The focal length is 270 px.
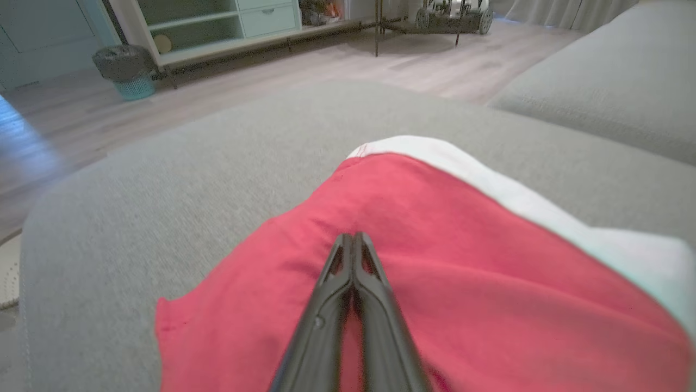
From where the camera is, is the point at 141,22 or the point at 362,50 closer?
the point at 141,22

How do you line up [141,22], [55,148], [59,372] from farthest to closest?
[141,22] → [55,148] → [59,372]

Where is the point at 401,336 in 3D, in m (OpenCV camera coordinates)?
(0.012, 0.027, 0.062)

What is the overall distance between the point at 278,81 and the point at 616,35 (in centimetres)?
151.2

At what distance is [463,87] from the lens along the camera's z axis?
141.6cm

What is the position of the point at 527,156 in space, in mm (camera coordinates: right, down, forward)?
(145, -50, 215)

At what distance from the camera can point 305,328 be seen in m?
0.065

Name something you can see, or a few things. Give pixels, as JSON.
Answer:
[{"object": "garment", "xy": [461, 261]}]

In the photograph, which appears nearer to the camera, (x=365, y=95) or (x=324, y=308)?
(x=324, y=308)

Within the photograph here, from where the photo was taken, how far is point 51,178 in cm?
93.9

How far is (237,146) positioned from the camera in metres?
0.267

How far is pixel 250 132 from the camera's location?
28.9 centimetres

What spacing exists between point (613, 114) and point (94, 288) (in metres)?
0.609

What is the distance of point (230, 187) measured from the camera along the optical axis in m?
0.214

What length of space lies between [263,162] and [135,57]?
173.8cm

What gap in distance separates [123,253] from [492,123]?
0.336m

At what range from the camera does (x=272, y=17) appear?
1.791 meters

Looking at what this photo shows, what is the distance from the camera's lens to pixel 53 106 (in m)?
1.561
